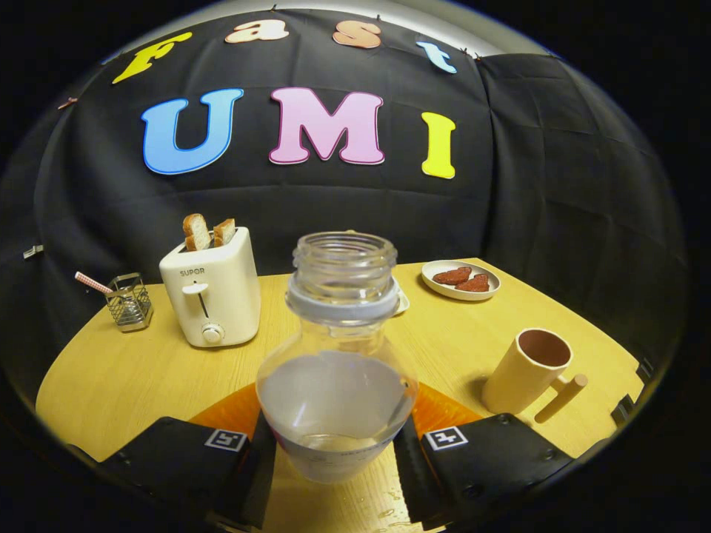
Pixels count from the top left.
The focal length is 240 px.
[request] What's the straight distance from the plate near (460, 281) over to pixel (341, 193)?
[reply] ~43.4cm
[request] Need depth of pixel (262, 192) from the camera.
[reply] 60.3cm or so.
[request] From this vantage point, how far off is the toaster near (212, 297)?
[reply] Depth: 27.7cm.
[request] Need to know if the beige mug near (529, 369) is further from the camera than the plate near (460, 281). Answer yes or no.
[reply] no
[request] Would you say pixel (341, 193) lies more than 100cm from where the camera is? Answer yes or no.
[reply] no
